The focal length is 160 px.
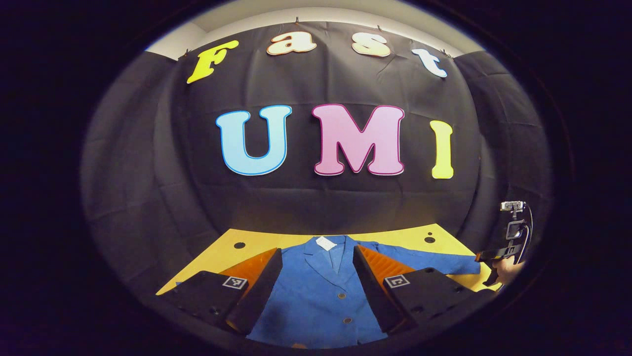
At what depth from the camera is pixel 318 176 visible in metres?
0.610

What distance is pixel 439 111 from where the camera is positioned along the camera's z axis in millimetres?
464

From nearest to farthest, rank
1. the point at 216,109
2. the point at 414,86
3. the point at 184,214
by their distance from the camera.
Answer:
1. the point at 414,86
2. the point at 216,109
3. the point at 184,214

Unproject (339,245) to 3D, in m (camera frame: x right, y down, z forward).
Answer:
(0.094, 0.274, 0.563)

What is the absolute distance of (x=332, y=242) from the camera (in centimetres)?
59.8

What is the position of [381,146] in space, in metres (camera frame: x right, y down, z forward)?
(0.251, -0.158, 0.552)

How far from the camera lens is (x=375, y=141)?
0.548m

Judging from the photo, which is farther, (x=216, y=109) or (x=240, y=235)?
(x=240, y=235)

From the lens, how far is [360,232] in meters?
0.685

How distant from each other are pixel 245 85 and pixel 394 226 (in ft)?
3.205

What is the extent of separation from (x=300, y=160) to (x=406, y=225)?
23.71 inches

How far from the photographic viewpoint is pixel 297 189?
0.633 metres

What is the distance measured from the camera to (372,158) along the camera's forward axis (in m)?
0.577

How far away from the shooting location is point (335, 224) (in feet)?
2.247

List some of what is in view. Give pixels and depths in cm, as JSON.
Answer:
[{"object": "yellow table", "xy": [232, 247], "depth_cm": 56.9}]

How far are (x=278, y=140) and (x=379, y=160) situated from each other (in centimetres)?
39.6

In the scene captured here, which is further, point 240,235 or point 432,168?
point 240,235

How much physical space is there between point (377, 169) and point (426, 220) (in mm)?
439
